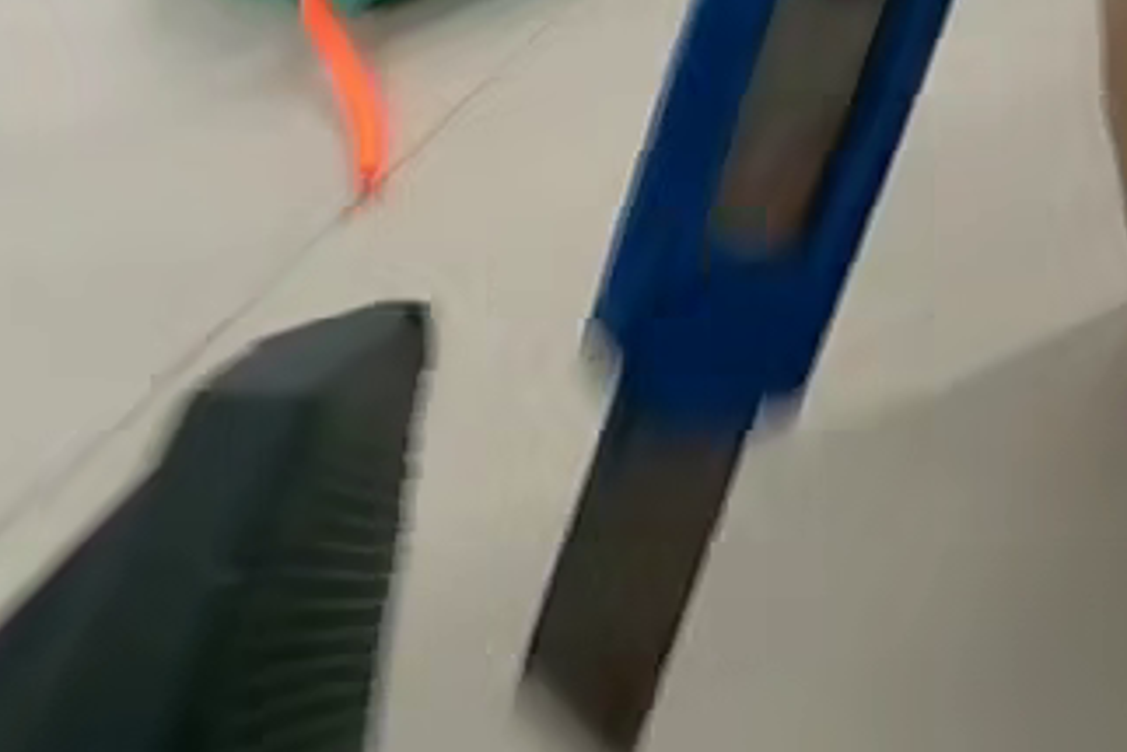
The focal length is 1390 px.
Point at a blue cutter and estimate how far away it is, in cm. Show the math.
Location: (747, 313)
Endpoints: (687, 25), (907, 104)
Apparent size = √((907 - 687)² + (104 - 25)²) = 234 px
Actual size ≈ 1.6 cm
Depth = focal length × actual size / apparent size = 1390 × 1.6 / 234 = 9.5 cm
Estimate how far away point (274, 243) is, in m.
0.326
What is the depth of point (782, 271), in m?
0.095
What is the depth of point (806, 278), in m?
0.096
